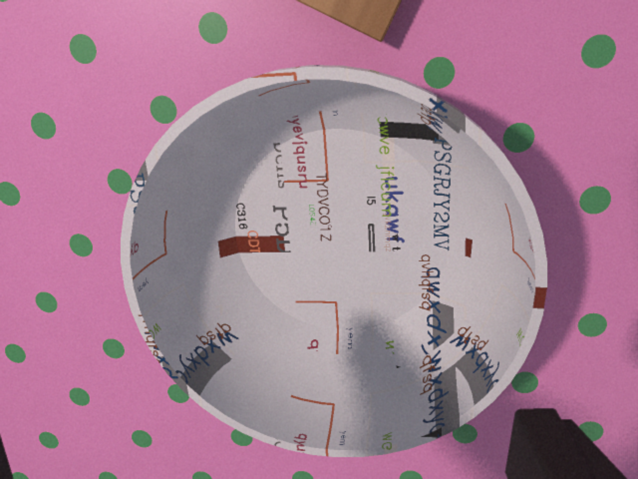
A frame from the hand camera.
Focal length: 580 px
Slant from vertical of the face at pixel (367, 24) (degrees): 90 deg
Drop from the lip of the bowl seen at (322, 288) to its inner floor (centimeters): 4.1 cm
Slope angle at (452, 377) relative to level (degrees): 72 deg
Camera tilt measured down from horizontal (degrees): 66 deg
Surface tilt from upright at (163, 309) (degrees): 9 deg
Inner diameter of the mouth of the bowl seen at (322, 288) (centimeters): 11.7 cm
